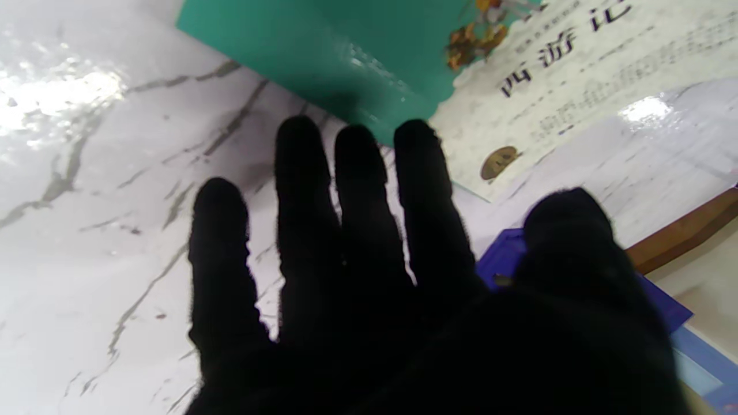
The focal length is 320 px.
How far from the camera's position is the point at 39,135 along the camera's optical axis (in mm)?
93

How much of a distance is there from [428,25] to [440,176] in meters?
0.07

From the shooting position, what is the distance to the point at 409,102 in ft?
0.49

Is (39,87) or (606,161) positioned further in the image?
(606,161)

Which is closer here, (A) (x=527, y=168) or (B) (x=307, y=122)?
(B) (x=307, y=122)

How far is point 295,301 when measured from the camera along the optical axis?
0.290ft

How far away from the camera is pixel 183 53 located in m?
0.10

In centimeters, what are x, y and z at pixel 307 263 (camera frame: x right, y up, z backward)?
(-1.6, -1.6, -9.2)

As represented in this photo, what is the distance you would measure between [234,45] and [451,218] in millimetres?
91

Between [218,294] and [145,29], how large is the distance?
0.08 meters

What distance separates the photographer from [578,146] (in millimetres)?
266

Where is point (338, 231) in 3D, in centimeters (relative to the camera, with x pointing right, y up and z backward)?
(-0.7, -0.7, -10.0)

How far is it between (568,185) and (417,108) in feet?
0.75

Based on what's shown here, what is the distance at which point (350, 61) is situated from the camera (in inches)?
4.94

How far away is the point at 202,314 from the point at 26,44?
0.09 meters

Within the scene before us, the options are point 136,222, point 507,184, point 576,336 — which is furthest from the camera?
point 507,184

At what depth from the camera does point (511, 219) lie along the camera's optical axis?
0.28 metres

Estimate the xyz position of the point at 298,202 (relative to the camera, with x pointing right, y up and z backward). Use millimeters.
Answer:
(-19, 2, -98)

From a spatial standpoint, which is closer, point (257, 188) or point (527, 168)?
point (257, 188)

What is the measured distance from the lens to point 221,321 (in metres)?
0.09

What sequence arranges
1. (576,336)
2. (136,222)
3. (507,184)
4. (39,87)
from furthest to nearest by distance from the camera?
(507,184), (136,222), (39,87), (576,336)

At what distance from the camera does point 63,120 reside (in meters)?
0.09

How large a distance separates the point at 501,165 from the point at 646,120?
0.20 metres
